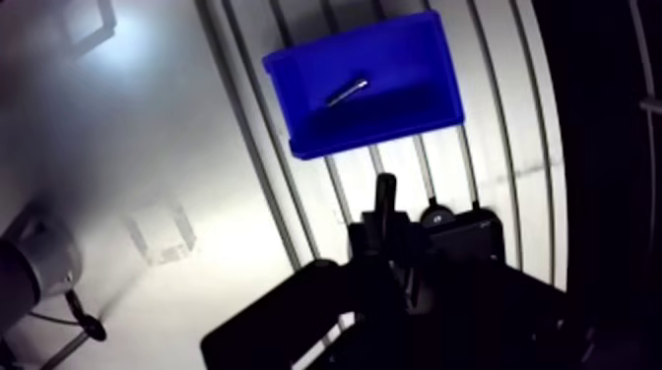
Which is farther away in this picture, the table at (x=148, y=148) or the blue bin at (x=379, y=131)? The table.
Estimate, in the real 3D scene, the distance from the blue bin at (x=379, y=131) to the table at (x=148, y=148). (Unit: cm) Roughly 27.4 cm.
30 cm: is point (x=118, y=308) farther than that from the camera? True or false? True.
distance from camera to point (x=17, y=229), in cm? Roughly 41.0 cm.
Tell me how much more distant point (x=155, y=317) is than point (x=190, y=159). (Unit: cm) Roughly 9.1 cm.
